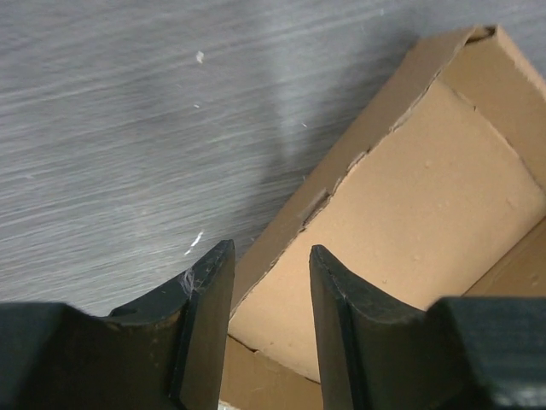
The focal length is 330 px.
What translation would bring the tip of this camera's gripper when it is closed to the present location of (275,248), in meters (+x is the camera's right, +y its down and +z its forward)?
(0.003, 0.008, 0.051)

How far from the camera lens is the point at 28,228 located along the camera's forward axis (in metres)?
0.222

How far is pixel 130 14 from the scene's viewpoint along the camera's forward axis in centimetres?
18.4

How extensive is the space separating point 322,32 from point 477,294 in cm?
24.2

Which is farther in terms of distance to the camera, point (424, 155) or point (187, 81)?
point (424, 155)

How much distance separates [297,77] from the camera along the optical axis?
20.7 centimetres

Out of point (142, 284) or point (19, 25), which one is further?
point (142, 284)

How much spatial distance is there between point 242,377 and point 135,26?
0.249m

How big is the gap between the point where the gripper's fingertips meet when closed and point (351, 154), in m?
0.075

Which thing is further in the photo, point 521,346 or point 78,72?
point 78,72

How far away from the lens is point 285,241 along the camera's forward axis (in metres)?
0.193

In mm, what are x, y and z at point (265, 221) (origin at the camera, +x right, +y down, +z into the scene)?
(-6, 11, 240)

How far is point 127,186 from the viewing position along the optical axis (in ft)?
0.719

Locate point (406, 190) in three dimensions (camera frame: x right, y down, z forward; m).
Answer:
(0.097, -0.011, 0.243)

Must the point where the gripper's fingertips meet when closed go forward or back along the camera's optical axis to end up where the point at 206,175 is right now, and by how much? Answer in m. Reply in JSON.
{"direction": "forward", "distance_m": 0.073}

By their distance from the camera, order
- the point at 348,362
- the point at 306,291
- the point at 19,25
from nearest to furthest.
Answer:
the point at 348,362, the point at 19,25, the point at 306,291

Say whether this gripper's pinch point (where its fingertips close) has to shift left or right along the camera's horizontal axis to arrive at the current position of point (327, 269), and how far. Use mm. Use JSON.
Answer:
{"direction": "right", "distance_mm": 19}

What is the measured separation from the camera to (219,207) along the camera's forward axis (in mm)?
232

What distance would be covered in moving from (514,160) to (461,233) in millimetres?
66

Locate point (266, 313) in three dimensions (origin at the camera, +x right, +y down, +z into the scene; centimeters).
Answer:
(-0.6, 8.6, 26.9)

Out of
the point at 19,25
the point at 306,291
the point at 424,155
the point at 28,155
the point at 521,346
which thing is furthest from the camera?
the point at 306,291

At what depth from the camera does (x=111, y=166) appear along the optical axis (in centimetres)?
21.3

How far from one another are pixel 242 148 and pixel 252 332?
15.2 cm

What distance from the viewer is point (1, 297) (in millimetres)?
238

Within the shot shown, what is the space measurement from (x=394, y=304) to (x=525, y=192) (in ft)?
0.806

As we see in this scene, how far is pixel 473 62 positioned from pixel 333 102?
0.079 metres

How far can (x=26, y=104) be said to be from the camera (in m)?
0.194
